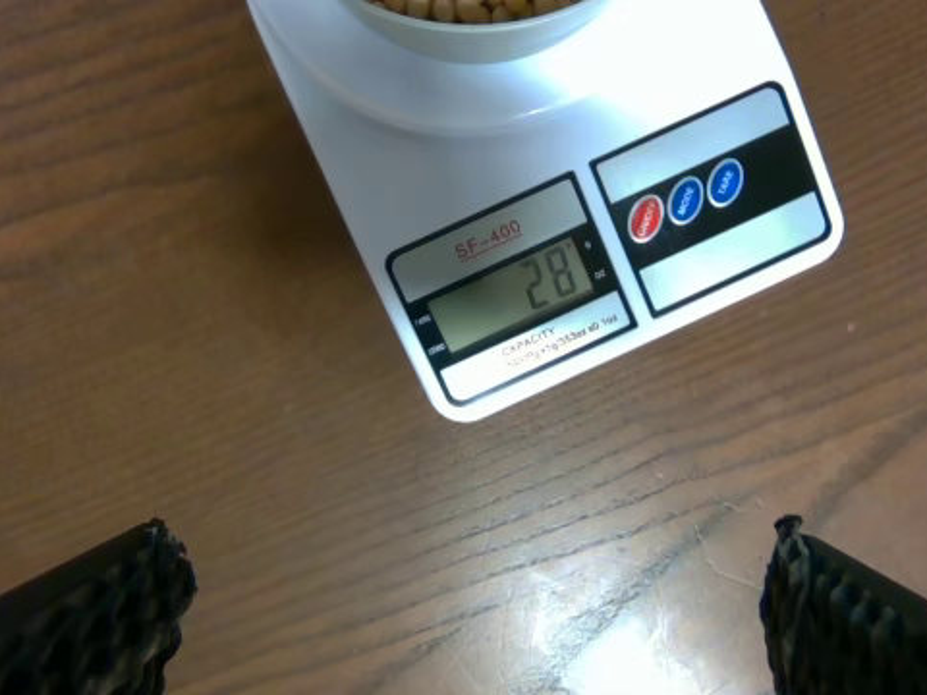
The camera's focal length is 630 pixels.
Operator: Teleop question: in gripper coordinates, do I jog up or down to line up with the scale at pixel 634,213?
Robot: Move the gripper up.
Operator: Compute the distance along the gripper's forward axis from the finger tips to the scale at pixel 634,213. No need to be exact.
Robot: 13 cm.
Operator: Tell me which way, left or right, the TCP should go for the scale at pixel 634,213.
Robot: Easy: right.
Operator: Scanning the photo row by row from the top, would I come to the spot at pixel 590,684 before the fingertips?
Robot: No.
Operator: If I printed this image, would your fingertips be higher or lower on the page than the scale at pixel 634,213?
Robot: In the image, the fingertips appear lower than the scale at pixel 634,213.
